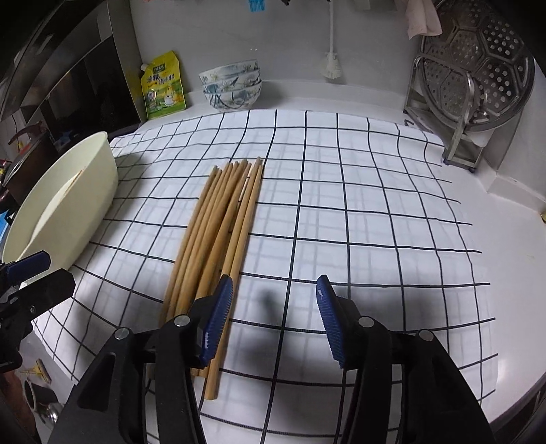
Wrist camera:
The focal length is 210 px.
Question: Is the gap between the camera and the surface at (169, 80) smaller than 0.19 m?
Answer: Nope.

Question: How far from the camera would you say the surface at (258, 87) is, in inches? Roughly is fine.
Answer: Around 13 in.

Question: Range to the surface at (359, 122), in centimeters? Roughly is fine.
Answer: Around 26 cm.

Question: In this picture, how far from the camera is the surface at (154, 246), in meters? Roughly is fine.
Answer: Around 0.19 m.

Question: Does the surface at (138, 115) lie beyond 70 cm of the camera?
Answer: Nope.

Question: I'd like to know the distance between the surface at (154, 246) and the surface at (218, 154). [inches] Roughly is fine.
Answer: Around 6 in.

